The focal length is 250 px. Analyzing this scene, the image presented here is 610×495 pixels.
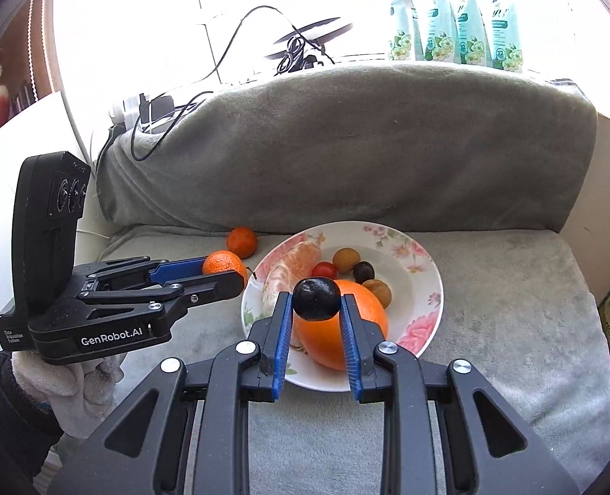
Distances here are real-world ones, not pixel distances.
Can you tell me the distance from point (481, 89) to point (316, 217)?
0.787 ft

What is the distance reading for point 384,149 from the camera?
0.22 metres

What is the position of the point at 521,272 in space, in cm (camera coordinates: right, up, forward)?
(23.3, -3.0, 19.1)

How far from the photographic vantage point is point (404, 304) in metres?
0.20

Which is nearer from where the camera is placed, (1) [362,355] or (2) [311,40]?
(1) [362,355]

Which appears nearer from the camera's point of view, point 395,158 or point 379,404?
point 379,404

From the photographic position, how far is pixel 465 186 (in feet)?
0.73

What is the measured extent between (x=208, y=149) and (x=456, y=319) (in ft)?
1.02

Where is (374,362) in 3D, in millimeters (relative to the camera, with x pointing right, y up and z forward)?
(23, -39, 76)

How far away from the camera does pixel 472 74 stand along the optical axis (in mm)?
145

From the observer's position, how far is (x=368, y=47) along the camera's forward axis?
0.68m

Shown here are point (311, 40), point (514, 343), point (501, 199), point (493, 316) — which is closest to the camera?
point (514, 343)

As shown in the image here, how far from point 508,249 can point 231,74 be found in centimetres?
109.1

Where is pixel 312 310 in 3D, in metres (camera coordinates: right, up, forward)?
(0.004, -0.030, 0.114)

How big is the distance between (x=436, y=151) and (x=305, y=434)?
27.5cm

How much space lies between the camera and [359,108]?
0.20 meters

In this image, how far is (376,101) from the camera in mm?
191

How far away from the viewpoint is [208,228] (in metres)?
0.37

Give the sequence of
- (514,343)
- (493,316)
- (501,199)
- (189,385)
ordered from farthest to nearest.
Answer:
(501,199) → (493,316) → (514,343) → (189,385)

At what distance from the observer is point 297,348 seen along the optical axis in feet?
0.64

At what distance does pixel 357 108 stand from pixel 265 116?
3.56 inches

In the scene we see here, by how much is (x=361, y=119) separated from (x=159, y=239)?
0.39 m

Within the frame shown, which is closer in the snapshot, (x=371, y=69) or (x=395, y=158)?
(x=371, y=69)
